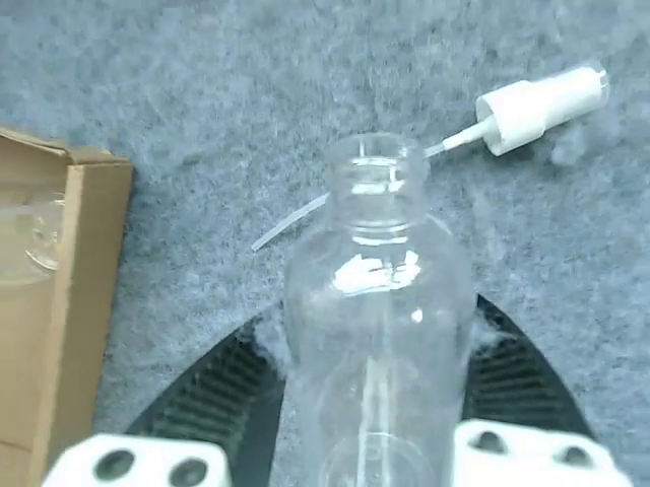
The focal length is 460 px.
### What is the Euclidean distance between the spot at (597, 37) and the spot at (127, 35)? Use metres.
Looks like 0.183 metres.

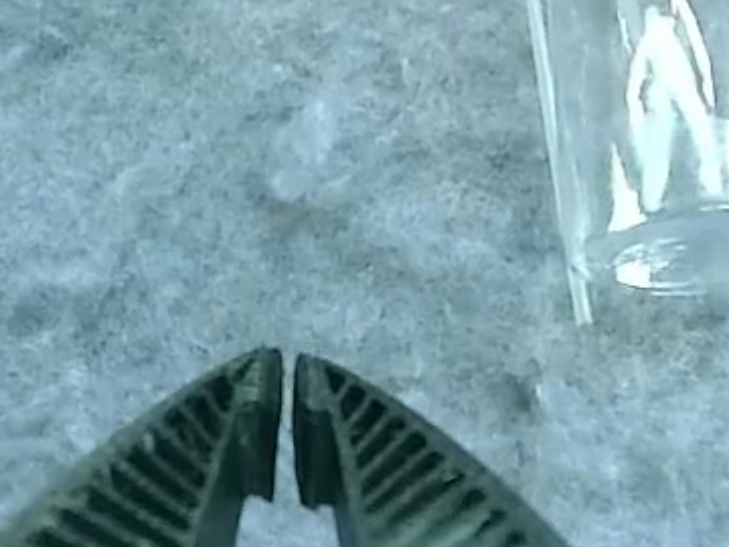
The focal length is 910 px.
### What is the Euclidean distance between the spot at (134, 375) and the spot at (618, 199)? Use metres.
Looks like 0.102 metres.

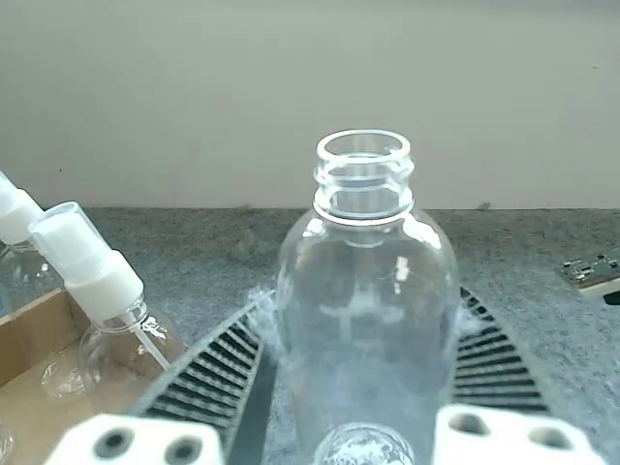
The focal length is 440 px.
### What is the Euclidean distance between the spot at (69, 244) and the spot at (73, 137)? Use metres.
Looks like 0.332 metres.

